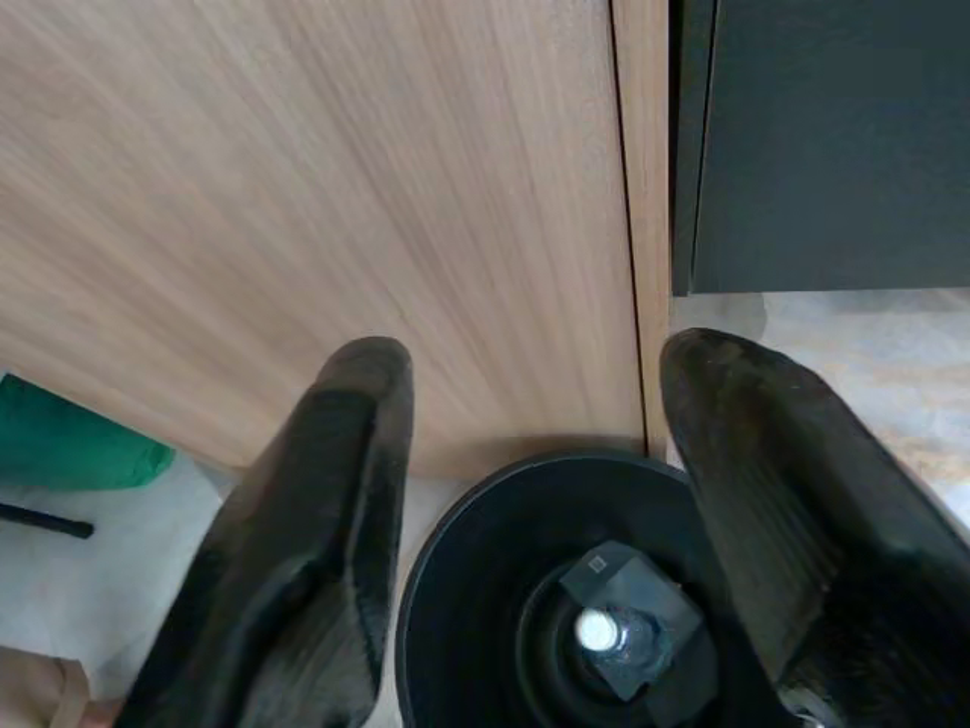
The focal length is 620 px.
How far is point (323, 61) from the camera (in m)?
0.194
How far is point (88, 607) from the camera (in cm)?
90.9
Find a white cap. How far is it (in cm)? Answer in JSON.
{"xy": [597, 630], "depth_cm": 62.5}
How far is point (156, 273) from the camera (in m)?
0.344
